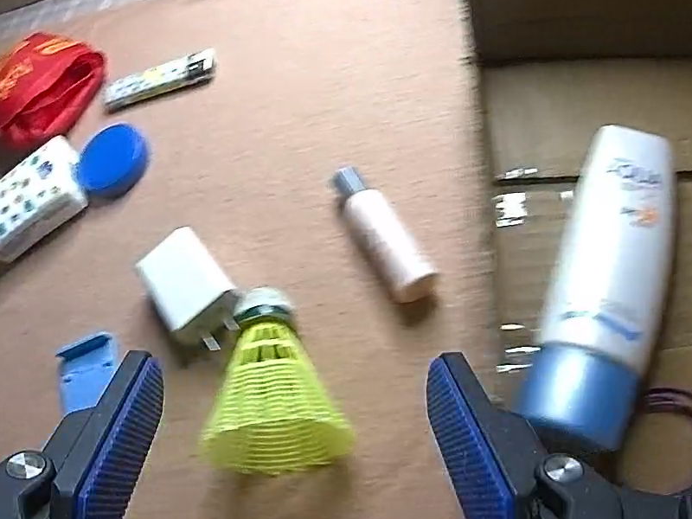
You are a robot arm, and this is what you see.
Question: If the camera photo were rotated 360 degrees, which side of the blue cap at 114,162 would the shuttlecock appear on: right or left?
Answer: Right.

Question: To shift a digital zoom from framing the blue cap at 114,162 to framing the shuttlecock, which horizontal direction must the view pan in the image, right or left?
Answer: Right.

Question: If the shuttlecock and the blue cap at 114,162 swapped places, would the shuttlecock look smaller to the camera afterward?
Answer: Yes.

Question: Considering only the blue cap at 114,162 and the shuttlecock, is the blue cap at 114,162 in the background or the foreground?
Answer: The background.

